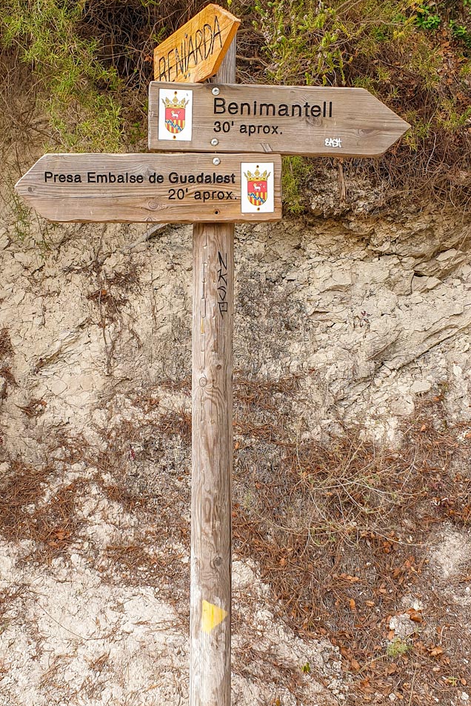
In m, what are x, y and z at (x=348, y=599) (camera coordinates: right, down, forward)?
(0.73, 1.59, 4.45)

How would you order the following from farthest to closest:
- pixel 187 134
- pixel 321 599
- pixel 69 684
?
1. pixel 321 599
2. pixel 69 684
3. pixel 187 134

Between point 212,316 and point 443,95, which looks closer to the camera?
point 212,316

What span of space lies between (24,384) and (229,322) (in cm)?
238

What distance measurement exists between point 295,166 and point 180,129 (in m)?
2.36

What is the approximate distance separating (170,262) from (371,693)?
321cm

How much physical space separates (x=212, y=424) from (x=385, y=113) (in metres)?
1.55

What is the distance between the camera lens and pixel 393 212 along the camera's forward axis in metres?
5.33

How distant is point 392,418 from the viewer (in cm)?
518

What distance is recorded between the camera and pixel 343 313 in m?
5.35

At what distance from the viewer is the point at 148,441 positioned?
4881 millimetres

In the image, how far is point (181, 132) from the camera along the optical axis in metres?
2.90

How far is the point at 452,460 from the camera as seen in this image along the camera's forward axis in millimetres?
5046

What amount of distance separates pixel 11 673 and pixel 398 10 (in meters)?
4.89

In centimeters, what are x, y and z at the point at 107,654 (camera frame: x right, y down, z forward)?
(-73, 172, 390)

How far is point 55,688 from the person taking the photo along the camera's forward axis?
373 centimetres

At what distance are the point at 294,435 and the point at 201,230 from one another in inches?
93.5

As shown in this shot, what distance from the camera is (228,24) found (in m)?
2.67

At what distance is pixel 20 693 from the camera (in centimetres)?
368

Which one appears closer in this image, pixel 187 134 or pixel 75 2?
pixel 187 134

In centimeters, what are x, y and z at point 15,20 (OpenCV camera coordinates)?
(-141, -213, 443)

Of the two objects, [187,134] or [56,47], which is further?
[56,47]

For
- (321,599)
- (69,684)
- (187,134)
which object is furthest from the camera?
(321,599)
